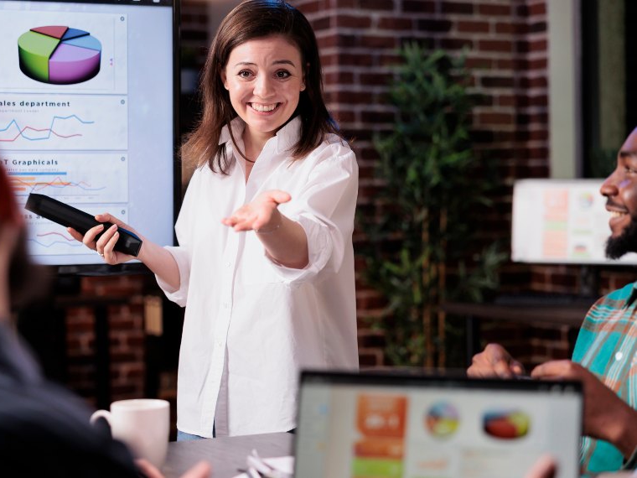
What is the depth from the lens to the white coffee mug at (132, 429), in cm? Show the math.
Opposite edges: (90, 420), (169, 420)
Physical size parallel to the image plane ≈ 11.0 cm
Size in the image = 169 - 90 = 79 px
Focal length ≈ 1750 px
Distance = focal length · physical size / size in the image = 1750 · 11.0 / 79 = 243.7 cm
